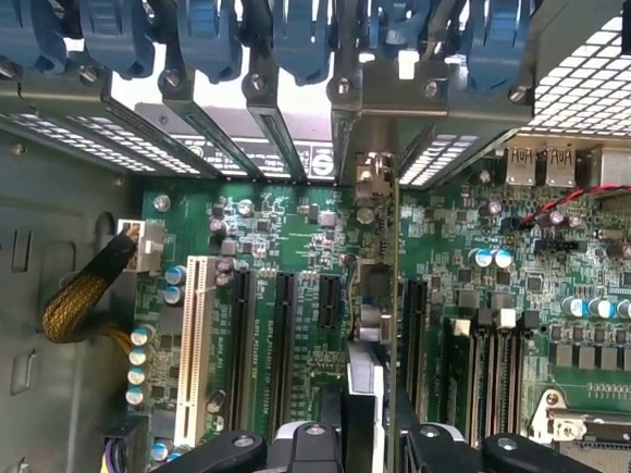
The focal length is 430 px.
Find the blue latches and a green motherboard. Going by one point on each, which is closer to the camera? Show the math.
Blue latches: pixel (298, 24), depth ≈ 8.6 cm
Green motherboard: pixel (255, 241), depth ≈ 20.9 cm
Comparison: 8.6 < 20.9
Closer to the camera: blue latches
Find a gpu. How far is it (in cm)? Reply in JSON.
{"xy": [383, 251], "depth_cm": 20.6}
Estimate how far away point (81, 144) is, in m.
0.147
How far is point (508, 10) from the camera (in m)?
0.084
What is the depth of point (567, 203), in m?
0.202
